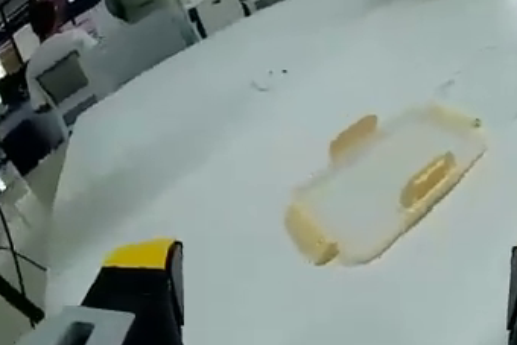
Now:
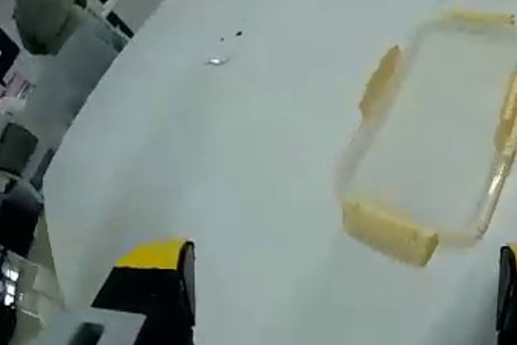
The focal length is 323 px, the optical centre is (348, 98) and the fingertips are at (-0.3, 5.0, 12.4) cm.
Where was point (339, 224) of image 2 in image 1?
[283, 219]
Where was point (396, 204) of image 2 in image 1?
[322, 218]
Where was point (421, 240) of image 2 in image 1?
[324, 245]
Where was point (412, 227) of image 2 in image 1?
[323, 234]
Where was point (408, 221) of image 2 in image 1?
[323, 229]
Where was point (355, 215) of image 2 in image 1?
[293, 216]
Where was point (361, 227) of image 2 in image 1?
[293, 225]
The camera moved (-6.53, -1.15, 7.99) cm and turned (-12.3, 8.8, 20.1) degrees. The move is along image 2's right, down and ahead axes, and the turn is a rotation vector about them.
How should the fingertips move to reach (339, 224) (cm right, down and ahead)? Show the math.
Same point in image 1: (283, 219)
Lens distortion: small
Without the rotation = (283, 219) rotated by (12.3, -8.8, -20.1) degrees = (269, 171)
Disparity in x = 269 − 339 = -70 px
Pixels from centre = 269 − 348 = -79 px
Depth = (focal length × move right − pixels from centre × move ahead) / disparity = (323 × (-6.53) − (-79) × 7.99) / (-70) = (-2109.19 − (-631.21)) / (-70) = -1477.98 / (-70) = 21.1 cm
Right of the camera ≈ -0.6 cm
Down from the camera ≈ 8.7 cm
Offset = (right, down, depth) − fingertips = (-0.6, 8.7, 21.1) − (-0.3, 5.0, 12.4) = (-0.3, 3.7, 8.7) cm
Between the fingers? no
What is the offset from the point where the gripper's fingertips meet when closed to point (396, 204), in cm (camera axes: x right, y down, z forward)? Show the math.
Same point in image 1: (322, 218)
Lens distortion: small
Without the rotation = (322, 218) rotated by (12.3, -8.8, -20.1) degrees = (305, 156)
Disparity in x = 305 − 396 = -91 px
Pixels from centre = 305 − 348 = -43 px
Depth = (focal length × move right − pixels from centre × move ahead) / disparity = (323 × (-6.53) − (-43) × 7.99) / (-91) = (-2109.19 − (-343.57)) / (-91) = -1765.62 / (-91) = 19.4 cm
Right of the camera ≈ 3.0 cm
Down from the camera ≈ 6.7 cm
Offset = (right, down, depth) − fingertips = (3.0, 6.7, 19.4) − (-0.3, 5.0, 12.4) = (3.3, 1.7, 7.0) cm
Between the fingers? no
